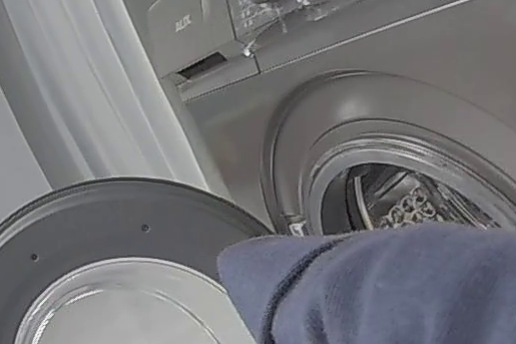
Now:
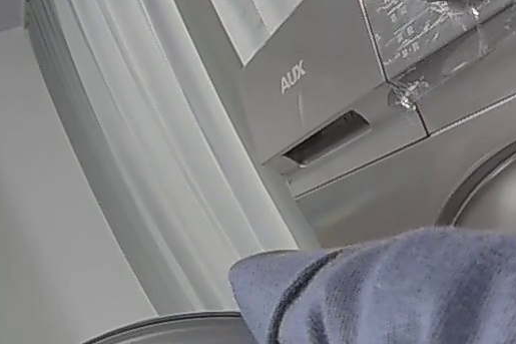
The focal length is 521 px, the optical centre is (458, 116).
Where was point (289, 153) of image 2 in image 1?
[180, 72]
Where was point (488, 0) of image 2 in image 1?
[286, 5]
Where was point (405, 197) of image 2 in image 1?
[250, 108]
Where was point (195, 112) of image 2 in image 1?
[105, 13]
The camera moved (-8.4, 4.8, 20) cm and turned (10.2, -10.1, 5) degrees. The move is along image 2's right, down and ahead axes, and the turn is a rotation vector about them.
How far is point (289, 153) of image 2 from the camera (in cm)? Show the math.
In image 1: (180, 72)
Lens distortion: too large to triangulate
Depth by eye: about 42.1 cm
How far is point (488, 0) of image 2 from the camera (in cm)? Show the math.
In image 1: (286, 5)
Lens distortion: too large to triangulate
Depth by eye: about 23.8 cm
